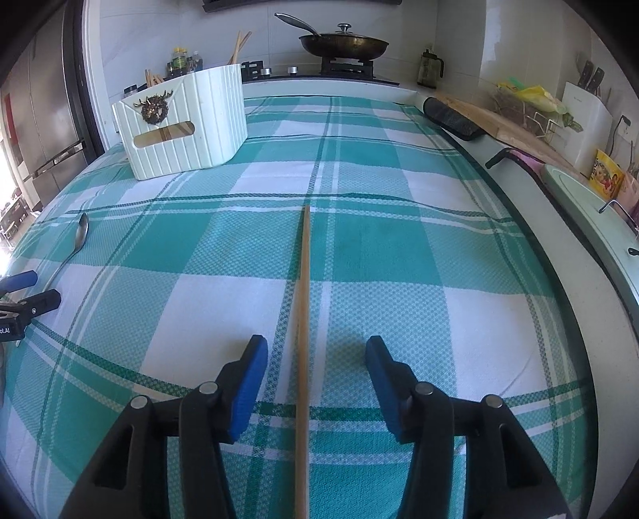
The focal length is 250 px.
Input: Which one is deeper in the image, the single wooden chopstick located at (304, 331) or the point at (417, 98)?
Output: The point at (417, 98)
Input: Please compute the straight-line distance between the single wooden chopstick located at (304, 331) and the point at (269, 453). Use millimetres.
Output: 66 mm
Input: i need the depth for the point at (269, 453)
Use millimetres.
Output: 88 mm
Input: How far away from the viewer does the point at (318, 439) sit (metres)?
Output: 0.093 m
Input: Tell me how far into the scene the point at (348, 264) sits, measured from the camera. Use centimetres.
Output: 15.9 cm
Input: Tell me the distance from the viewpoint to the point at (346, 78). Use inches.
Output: 21.4 in
